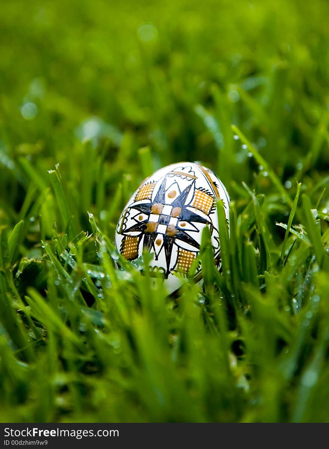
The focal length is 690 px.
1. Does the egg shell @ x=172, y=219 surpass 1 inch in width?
Yes
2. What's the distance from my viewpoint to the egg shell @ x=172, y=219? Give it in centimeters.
It's about 25.2 centimeters away.
